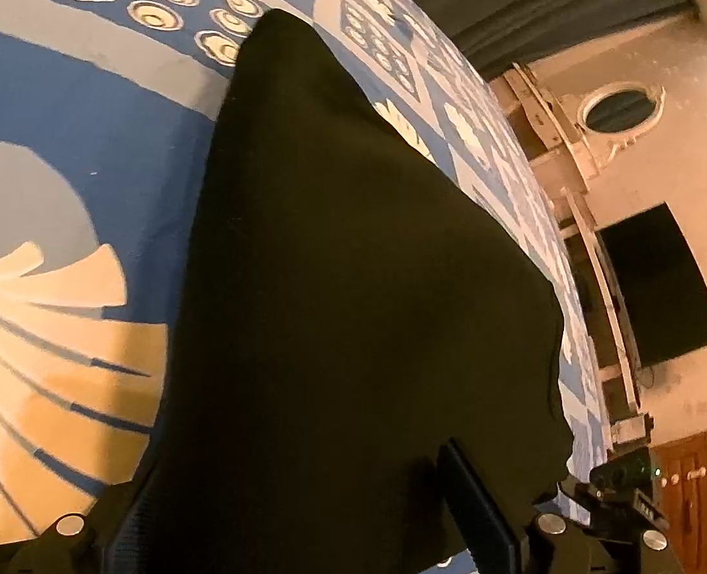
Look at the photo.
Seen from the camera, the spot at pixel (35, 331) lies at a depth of 7.9 centimeters.
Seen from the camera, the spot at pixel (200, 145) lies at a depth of 15.2 centimeters.
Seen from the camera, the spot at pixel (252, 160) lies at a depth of 12.7 centimeters.
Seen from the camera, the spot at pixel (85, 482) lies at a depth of 7.4 centimeters.
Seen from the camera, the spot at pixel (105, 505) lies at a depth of 6.4 centimeters.
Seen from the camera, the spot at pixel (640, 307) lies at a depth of 159.5 centimeters.
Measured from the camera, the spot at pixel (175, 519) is 7.4 centimeters away.
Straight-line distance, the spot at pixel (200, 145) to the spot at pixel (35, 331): 10.4 centimeters.
